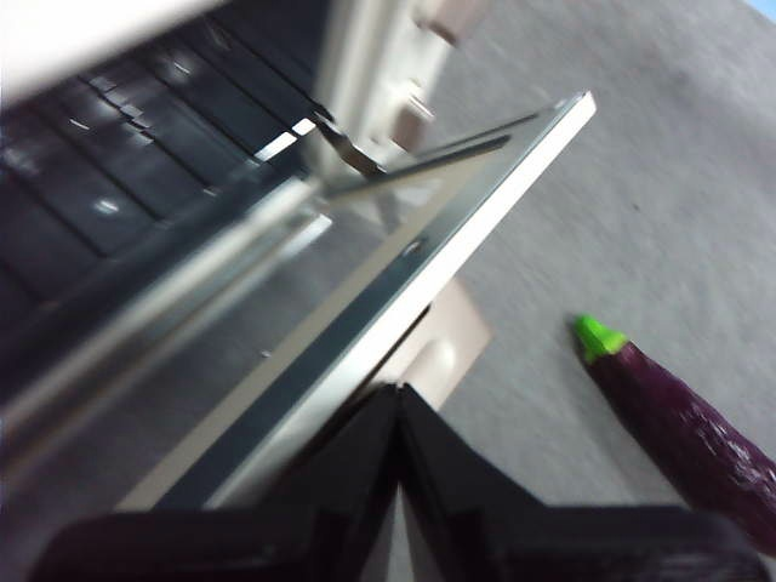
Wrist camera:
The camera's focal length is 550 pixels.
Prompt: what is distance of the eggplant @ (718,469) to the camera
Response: 11.8 inches

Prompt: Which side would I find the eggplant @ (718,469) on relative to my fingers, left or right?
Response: right

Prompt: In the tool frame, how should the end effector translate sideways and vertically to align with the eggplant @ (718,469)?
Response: right by 6.8 inches and down by 4.9 inches

